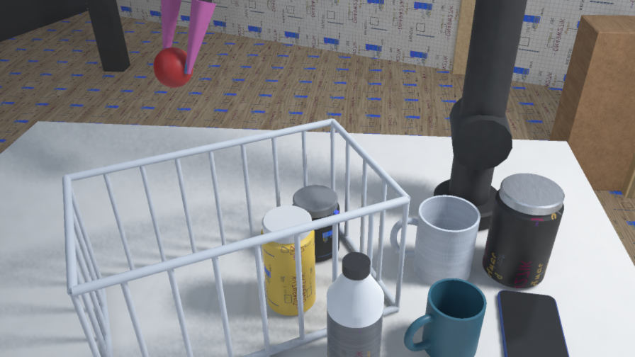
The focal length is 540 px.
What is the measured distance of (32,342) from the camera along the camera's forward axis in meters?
0.69

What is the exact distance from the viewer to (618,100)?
74.40 inches

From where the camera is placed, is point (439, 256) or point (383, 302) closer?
point (383, 302)

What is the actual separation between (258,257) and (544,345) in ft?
1.23

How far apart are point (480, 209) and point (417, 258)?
15.8 centimetres

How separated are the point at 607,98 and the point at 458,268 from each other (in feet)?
4.82

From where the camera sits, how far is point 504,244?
2.378 ft

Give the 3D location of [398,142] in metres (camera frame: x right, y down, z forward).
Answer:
(0.166, -0.075, 1.104)

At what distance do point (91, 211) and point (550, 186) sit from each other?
728 millimetres

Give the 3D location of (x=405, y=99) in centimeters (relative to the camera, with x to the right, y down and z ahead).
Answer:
(45.4, -41.0, 280.4)

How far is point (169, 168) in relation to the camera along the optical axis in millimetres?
1034

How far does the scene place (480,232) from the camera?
861 millimetres

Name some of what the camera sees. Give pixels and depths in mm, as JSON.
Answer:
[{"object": "jar", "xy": [523, 229], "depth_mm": 697}, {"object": "bottle", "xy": [354, 310], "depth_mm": 570}, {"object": "mug", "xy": [441, 244], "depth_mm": 720}]

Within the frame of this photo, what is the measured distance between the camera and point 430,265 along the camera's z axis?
2.455 ft

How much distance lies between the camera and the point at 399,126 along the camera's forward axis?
2.56 metres

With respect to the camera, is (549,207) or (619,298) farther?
(619,298)

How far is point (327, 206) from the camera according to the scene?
0.76 meters

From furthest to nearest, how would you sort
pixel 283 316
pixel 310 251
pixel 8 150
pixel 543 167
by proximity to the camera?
pixel 8 150
pixel 543 167
pixel 283 316
pixel 310 251
